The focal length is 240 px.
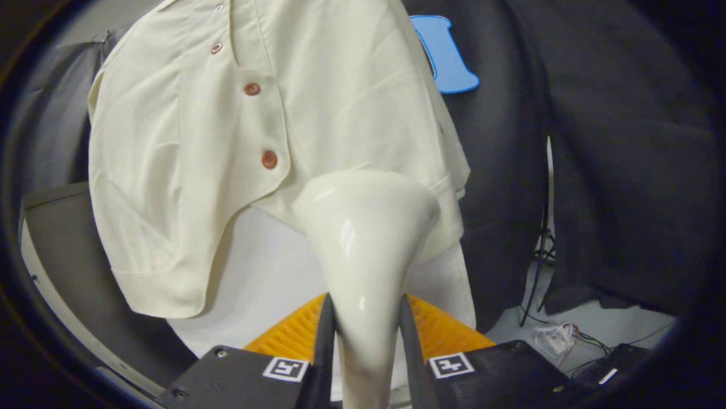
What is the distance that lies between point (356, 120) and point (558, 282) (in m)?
1.077

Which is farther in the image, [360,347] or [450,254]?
[450,254]

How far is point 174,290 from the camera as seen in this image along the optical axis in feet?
0.551

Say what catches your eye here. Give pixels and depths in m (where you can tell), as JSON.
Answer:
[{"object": "dark board", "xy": [75, 248]}, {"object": "white form", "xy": [260, 278], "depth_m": 0.189}, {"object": "cream short-sleeved shirt", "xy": [275, 106], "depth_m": 0.186}, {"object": "glossy white garment steamer", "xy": [365, 241], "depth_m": 0.141}]

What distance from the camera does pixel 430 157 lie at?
203 millimetres

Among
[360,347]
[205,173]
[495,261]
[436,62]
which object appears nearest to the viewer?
[360,347]

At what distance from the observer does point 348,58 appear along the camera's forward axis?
18.6cm

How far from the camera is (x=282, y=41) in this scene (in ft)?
0.586

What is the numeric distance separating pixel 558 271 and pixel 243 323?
42.15 inches

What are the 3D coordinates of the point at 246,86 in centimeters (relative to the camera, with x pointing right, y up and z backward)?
(-10.6, 12.1, -17.8)

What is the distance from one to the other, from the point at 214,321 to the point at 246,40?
322mm

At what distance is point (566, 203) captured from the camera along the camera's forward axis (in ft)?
2.069

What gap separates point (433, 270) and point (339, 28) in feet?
0.919

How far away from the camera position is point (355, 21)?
18.1 centimetres

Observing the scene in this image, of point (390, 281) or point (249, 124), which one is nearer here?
point (390, 281)

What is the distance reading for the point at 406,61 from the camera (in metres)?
0.196

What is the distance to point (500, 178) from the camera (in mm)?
626

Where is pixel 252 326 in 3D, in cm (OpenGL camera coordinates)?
(-10.4, -13.2, -18.5)
